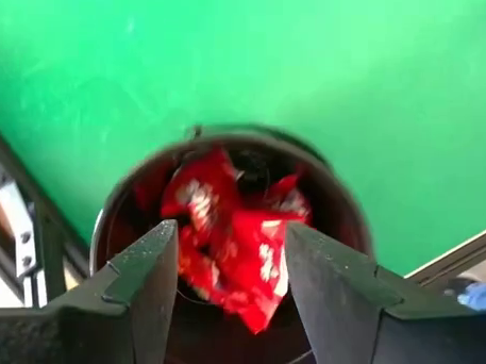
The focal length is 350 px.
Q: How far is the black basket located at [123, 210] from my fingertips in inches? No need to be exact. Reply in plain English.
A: Distance from the fingertips to the black basket located at [123, 210]: 4 inches.
